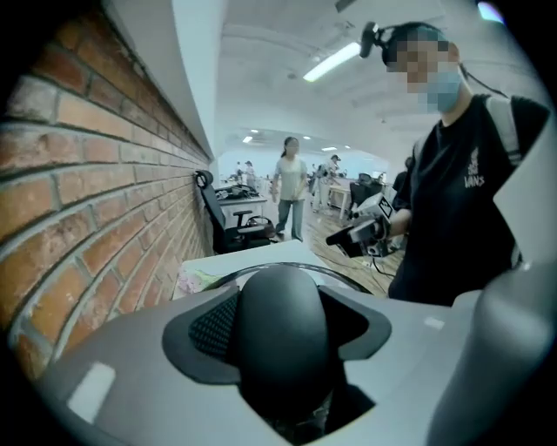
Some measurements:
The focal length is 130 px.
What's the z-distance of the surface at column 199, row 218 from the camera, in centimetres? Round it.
109 centimetres
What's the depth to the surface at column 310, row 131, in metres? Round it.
2.94 metres
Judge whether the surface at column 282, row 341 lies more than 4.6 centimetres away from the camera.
yes
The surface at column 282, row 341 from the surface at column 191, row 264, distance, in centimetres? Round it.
59 centimetres
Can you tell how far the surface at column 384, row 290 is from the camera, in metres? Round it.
1.24 metres
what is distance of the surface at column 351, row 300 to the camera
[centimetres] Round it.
7 centimetres
